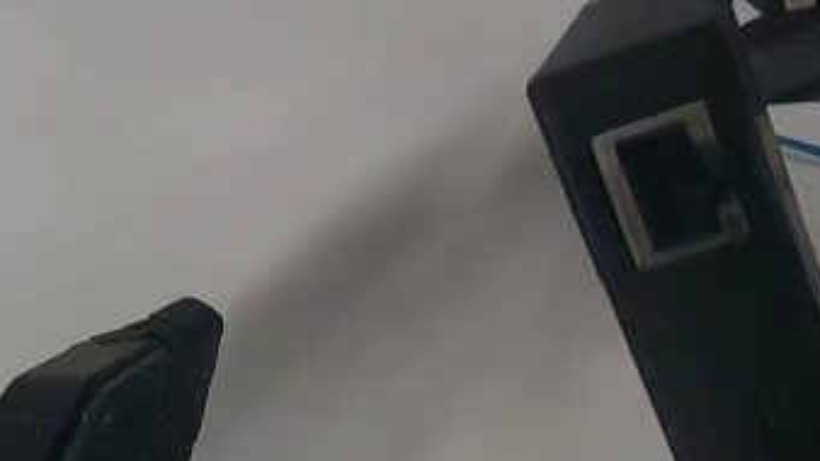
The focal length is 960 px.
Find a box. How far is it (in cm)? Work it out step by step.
Pixel: (709, 287)
Edges: (610, 301), (807, 234)
Apparent size = √((807 − 610)² + (301 − 234)²) = 208 px
Real size ≈ 2.3 cm
Distance = focal length × real size / apparent size = 960 × 2.3 / 208 = 10.6 cm
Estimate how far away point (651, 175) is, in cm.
10.5
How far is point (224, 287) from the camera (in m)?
0.236
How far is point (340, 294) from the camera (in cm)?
25.6
